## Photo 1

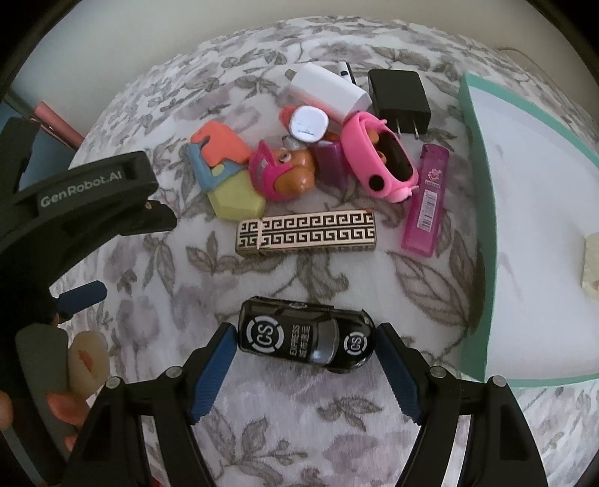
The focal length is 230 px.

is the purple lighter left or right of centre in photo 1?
right

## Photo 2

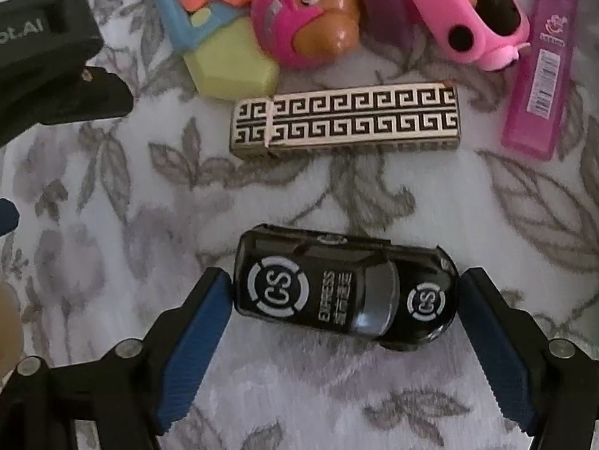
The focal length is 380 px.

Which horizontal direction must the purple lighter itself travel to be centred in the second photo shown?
left

